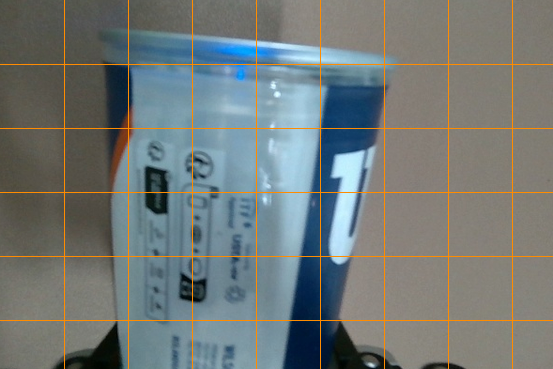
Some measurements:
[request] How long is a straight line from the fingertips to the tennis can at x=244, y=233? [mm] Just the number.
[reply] 92
